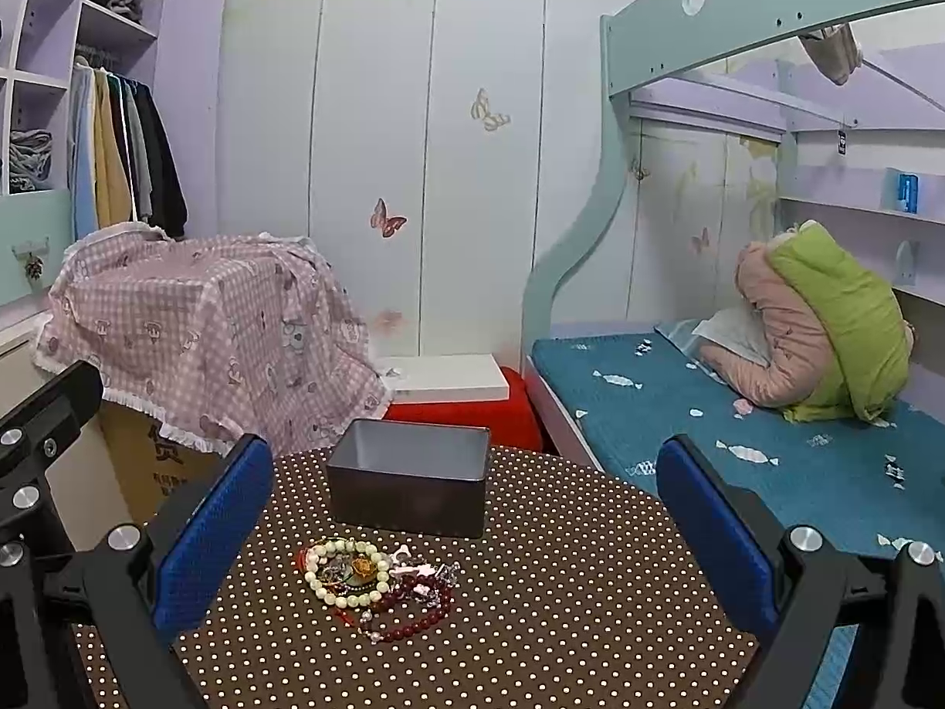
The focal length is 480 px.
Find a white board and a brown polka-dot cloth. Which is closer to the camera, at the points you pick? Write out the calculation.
White board: at (484, 127), depth ≈ 157.3 cm
Brown polka-dot cloth: at (582, 660), depth ≈ 25.9 cm
Compare the depths: 25.9 < 157.3
Closer to the camera: brown polka-dot cloth
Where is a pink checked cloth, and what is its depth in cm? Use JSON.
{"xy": [218, 336], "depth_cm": 86.1}
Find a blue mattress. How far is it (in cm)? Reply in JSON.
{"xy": [827, 476], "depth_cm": 82.1}
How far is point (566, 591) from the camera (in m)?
0.33
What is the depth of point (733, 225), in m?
1.75
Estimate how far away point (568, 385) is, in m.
1.39
